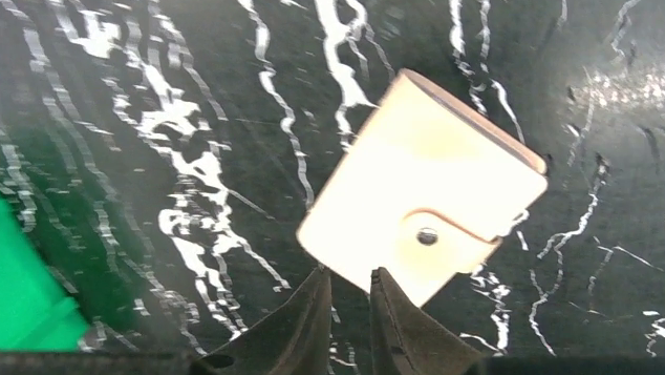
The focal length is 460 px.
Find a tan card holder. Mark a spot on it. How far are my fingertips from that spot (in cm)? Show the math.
Where the fingertips would meet: at (348, 276), depth ≈ 14.9 cm
Tan card holder: at (435, 182), depth ≈ 19.9 cm
Forward = object depth − fingertip depth = 19.9 − 14.9 = 5.0 cm
Right of the fingertips ≈ 3.8 cm
Down from the fingertips ≈ -3.5 cm
Total distance = √(forward² + right² + down²) = √(5.0² + 3.8² + (-3.5)²) = 7.2 cm
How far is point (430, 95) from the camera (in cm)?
18.8
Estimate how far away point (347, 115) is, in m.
0.216
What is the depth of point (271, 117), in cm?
22.8
